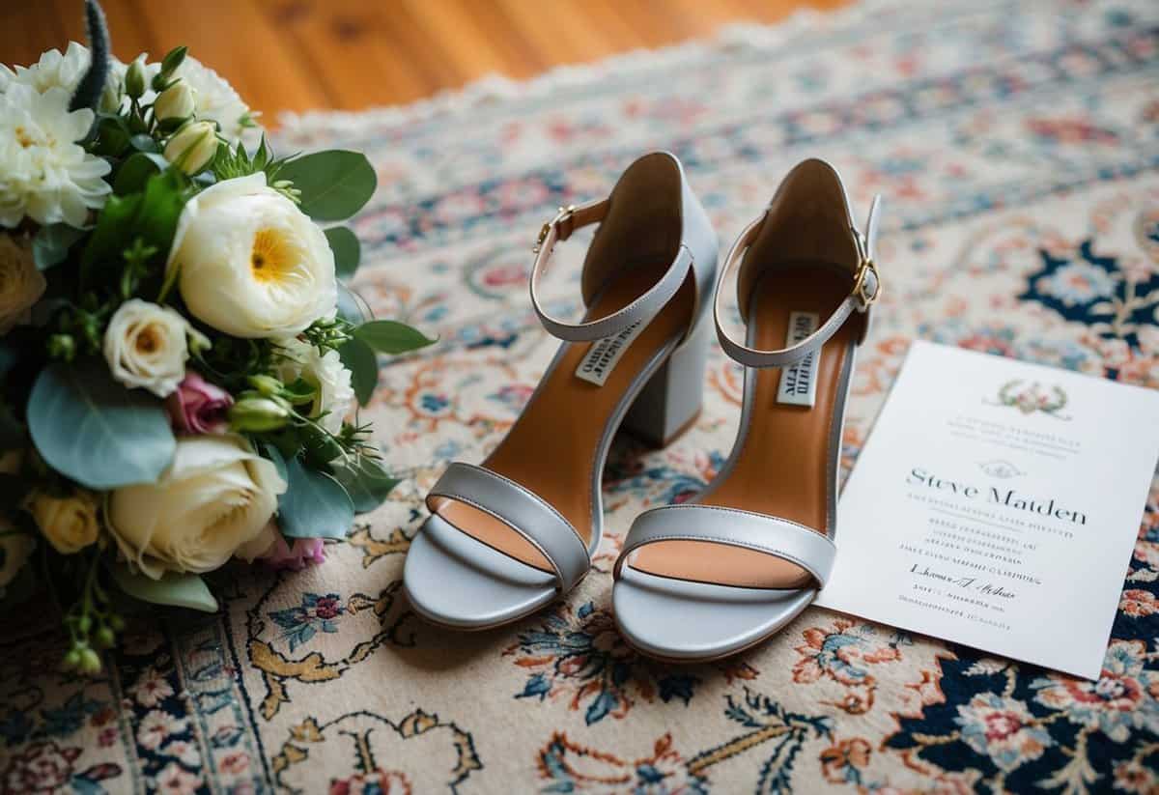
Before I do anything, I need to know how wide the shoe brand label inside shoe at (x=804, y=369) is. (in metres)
It measures about 0.019 metres.

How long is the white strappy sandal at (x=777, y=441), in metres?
Roughly 0.242 metres at its longest.

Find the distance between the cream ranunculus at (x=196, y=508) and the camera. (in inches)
26.2 inches or so.

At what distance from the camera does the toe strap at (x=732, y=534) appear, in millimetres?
The camera is 712 millimetres from the toe strap at (x=732, y=534).

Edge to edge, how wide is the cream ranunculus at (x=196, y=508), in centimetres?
About 7.3 centimetres.

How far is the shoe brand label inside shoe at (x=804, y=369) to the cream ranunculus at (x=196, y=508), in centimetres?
Looks like 30.6 centimetres.

